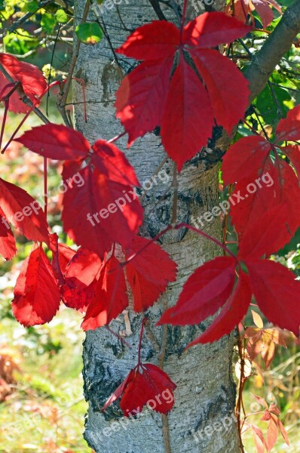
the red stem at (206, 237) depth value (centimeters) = 73.9
